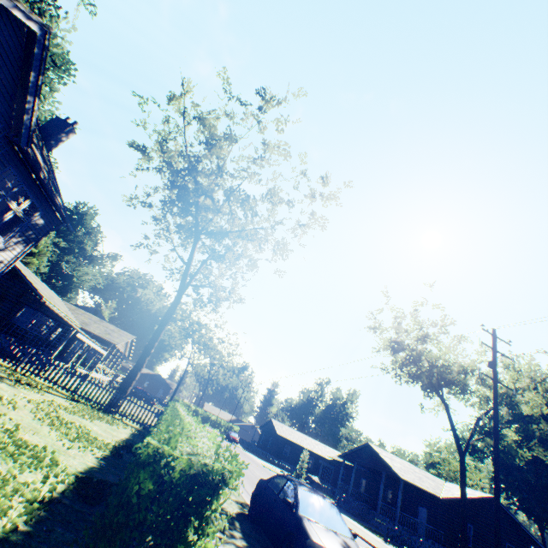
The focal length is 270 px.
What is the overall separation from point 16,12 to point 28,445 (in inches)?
428

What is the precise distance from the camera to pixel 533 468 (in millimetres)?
32938

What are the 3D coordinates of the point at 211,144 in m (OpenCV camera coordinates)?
(-4.49, -9.26, 19.56)

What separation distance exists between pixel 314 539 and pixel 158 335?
15.9m

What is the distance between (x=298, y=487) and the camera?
24.9 ft

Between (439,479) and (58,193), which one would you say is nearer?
(58,193)

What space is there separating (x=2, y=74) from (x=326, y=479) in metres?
62.1

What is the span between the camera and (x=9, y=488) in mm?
4242

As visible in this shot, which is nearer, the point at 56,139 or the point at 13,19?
the point at 13,19

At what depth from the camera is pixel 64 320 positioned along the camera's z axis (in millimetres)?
21453

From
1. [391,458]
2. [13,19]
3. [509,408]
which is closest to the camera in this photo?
[13,19]

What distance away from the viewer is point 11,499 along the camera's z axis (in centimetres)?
409

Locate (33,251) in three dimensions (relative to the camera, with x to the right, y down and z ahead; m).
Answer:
(-40.35, -3.81, 46.03)

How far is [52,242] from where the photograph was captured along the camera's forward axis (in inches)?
2124

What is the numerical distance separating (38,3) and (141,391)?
4976 centimetres

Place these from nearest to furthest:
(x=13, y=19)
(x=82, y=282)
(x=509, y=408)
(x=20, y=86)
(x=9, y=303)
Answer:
1. (x=13, y=19)
2. (x=20, y=86)
3. (x=9, y=303)
4. (x=509, y=408)
5. (x=82, y=282)

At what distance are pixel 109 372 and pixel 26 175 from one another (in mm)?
32795

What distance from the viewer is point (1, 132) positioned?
8852 mm

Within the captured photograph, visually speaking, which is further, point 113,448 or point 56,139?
point 56,139

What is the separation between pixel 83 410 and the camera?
1298cm

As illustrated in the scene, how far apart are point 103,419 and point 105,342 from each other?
1043 inches

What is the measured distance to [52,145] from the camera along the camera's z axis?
1513 cm

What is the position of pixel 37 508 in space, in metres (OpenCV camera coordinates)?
(-3.57, 3.54, 4.14)
